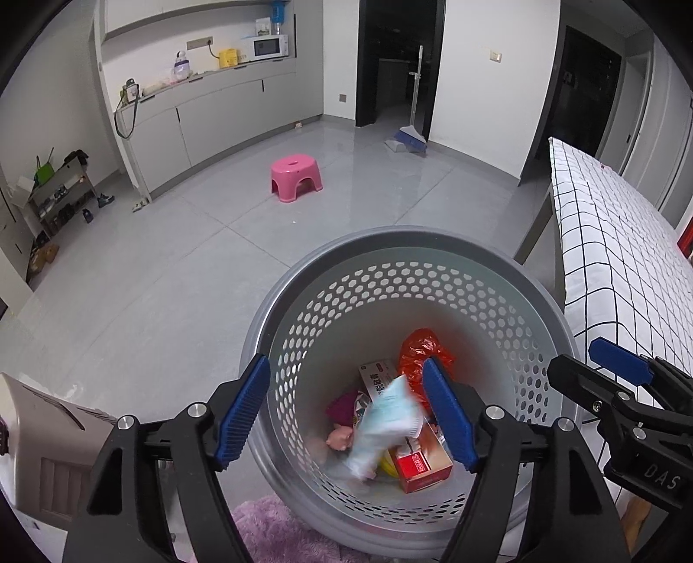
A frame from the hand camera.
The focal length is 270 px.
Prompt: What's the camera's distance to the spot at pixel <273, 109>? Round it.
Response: ~202 centimeters.

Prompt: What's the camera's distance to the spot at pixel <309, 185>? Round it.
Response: ~155 centimeters.

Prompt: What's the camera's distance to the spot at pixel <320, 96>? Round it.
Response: ~234 centimeters.

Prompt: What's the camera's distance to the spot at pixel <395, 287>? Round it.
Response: ~28 centimeters.

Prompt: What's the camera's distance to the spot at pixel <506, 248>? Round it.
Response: ~132 centimeters.

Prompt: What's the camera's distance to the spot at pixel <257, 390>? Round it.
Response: ~10 centimeters.

